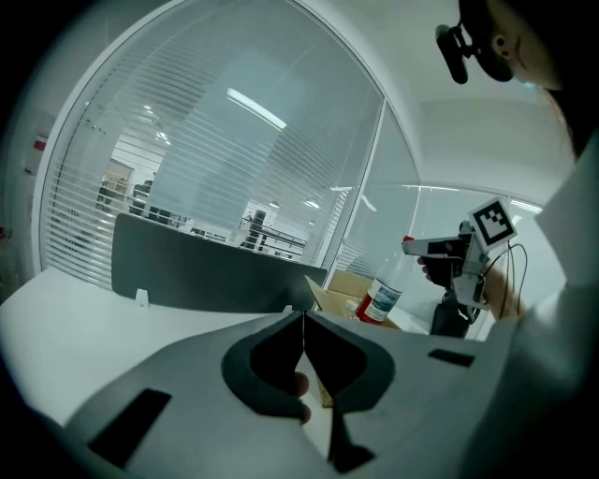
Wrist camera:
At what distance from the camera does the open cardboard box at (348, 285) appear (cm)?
51
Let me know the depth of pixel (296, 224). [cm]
61
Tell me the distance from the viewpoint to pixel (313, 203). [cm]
63
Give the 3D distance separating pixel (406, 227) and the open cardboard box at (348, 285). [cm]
142
